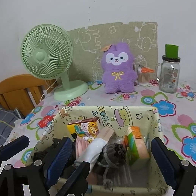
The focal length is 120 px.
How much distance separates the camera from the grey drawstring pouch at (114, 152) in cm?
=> 16.3 centimeters.
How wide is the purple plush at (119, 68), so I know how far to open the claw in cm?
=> 12.1 centimeters.
